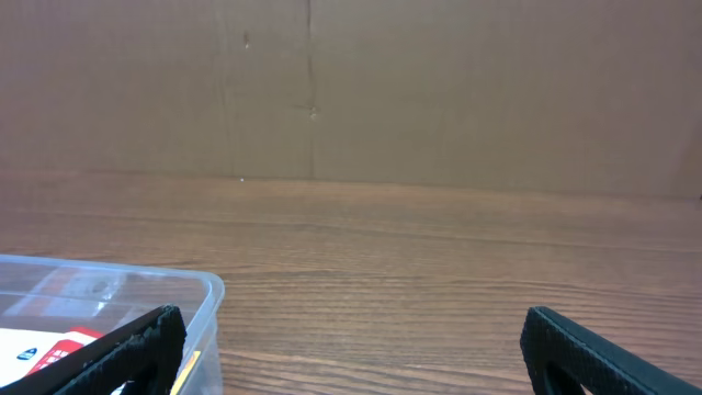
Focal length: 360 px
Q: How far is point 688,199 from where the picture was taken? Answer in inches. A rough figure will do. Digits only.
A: 24
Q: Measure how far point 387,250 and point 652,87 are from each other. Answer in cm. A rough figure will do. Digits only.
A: 48
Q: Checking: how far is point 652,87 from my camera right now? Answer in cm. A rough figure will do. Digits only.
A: 53
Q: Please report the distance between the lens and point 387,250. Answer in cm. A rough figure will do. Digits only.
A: 45
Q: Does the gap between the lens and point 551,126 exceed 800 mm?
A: No
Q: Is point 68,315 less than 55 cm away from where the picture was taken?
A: Yes
